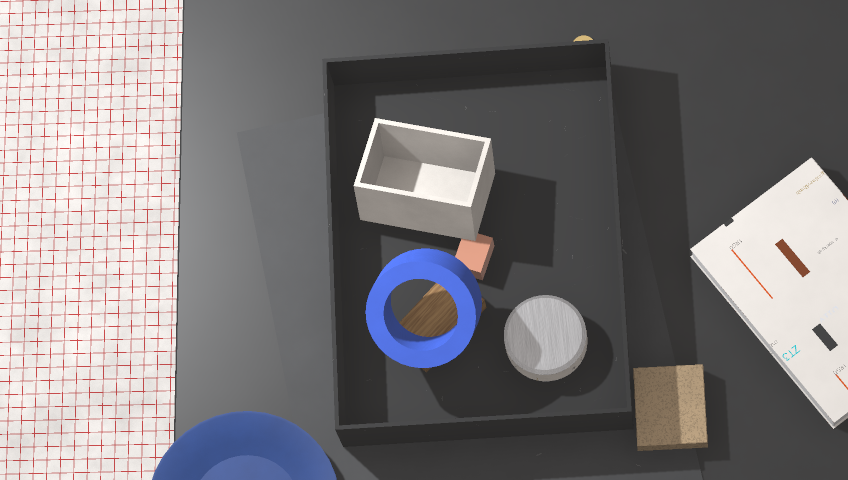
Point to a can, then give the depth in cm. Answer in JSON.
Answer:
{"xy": [545, 338], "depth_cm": 342.4}

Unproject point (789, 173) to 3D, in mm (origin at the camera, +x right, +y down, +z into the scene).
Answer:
(383, -70, 3494)

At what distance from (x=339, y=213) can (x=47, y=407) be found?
2.611ft

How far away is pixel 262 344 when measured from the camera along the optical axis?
3489 millimetres

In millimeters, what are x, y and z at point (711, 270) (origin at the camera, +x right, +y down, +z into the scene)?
(296, 31, 3442)

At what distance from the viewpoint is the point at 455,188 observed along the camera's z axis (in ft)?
11.466

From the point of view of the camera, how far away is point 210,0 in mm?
3608

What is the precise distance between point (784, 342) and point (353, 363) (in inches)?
17.57

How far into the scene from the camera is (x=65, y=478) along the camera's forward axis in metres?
4.147

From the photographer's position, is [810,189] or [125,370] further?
[125,370]

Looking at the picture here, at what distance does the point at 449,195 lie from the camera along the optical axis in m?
3.491

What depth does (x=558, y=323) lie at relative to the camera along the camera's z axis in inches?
134.93

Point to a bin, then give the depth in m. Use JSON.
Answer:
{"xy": [424, 179], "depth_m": 3.504}

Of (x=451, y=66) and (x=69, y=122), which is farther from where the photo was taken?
(x=69, y=122)

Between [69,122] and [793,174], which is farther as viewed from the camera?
[69,122]

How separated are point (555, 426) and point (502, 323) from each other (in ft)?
0.439

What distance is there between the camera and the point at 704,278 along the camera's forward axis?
3469 millimetres

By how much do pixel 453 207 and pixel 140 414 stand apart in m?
0.877

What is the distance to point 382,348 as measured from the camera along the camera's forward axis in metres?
3.388
